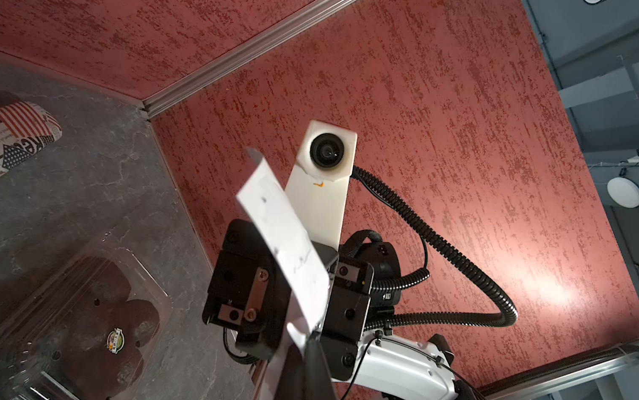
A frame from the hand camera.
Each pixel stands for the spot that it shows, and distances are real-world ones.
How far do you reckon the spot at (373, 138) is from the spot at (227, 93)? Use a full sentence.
The distance separating the spot at (373, 138) and the spot at (227, 93) is roughly 404 millimeters.
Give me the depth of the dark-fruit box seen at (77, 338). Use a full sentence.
The distance from the camera to the dark-fruit box seen at (77, 338) is 281 millimeters.
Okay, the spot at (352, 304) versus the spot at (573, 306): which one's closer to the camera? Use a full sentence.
Comparing how far the spot at (352, 304) and the spot at (573, 306) are from the camera, the nearer is the spot at (352, 304).
